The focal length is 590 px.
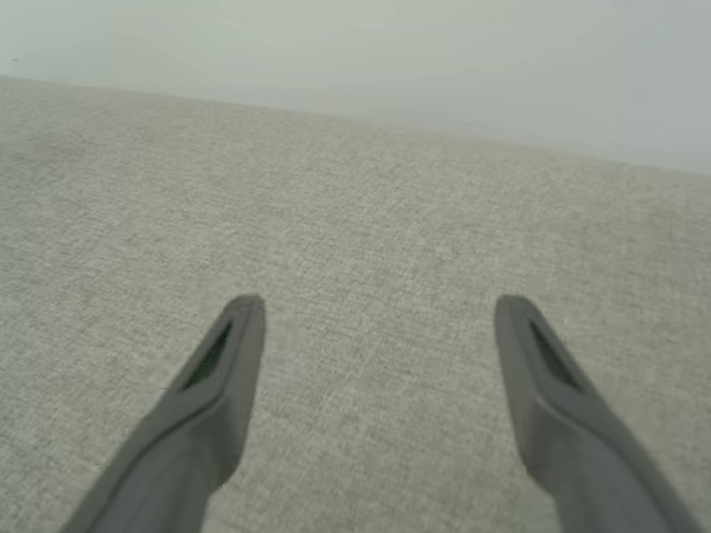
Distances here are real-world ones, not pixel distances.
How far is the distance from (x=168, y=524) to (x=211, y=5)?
55.0cm

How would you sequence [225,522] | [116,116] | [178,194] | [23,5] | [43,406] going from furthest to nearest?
[23,5], [116,116], [178,194], [43,406], [225,522]

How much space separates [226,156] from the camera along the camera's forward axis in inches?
11.80

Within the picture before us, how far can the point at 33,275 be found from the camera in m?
0.224

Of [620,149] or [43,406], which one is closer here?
[43,406]

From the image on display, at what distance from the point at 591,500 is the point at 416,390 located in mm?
102

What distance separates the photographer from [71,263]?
228mm

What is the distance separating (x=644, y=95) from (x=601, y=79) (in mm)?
33

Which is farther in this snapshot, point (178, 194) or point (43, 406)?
point (178, 194)

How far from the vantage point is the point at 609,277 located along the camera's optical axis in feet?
0.670

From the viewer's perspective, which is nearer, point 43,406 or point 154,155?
point 43,406

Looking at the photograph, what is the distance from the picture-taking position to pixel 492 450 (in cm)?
15.2

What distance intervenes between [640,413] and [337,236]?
127 mm

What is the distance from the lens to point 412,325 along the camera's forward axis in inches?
7.49

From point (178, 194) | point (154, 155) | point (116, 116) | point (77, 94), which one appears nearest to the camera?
point (178, 194)

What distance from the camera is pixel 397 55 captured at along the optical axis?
1.602ft

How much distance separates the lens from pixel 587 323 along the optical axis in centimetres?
18.6

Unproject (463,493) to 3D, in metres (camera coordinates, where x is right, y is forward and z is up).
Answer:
(0.027, 0.143, -0.057)

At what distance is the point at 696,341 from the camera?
0.583 ft

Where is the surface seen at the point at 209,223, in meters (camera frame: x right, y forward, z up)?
(-0.062, 0.246, 0.019)

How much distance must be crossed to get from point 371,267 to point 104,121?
0.745 feet

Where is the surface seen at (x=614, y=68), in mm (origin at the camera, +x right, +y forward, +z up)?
(191, 422, 147)

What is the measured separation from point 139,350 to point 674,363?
16.8 cm
